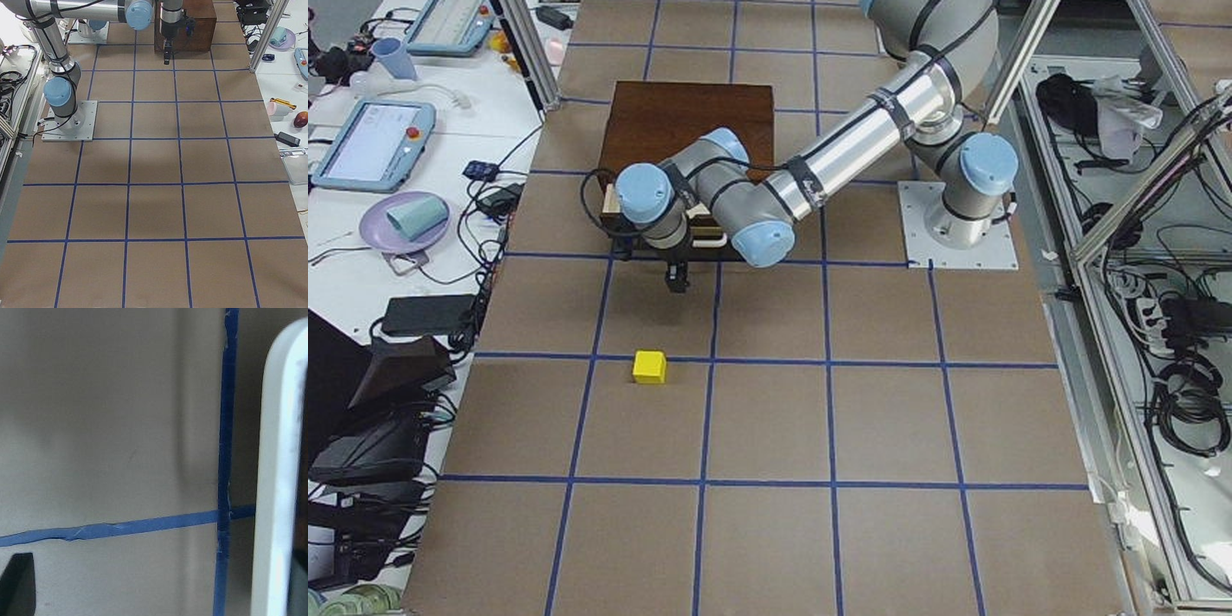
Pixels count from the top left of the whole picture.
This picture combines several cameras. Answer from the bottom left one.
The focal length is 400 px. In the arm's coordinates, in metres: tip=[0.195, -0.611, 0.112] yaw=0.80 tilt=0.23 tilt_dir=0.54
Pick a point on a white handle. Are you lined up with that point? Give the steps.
White handle: pixel (281, 467)
Where the gripper would land: (104, 472)
Gap right in the picture ~ 0.053 m
Gap up in the picture ~ 0.035 m
Picture right, in the arm's axes = (cos(yaw), sin(yaw)) = (cos(0.80), sin(0.80)) = (0.697, 0.717)
Picture up, in the arm's axes = (-sin(yaw), cos(yaw)) = (-0.717, 0.697)
Move = gap right * picture right + gap up * picture up = 0.053 * (0.697, 0.717) + 0.035 * (-0.717, 0.697) = (0.012, 0.062) m
New position = tip + move = (0.195, -0.611) + (0.012, 0.062) = (0.207, -0.549) m
Length of the move = sqrt(0.012**2 + 0.062**2) = 0.063 m
Lined up (within 0.02 m)? 0.063 >= 0.02, so no
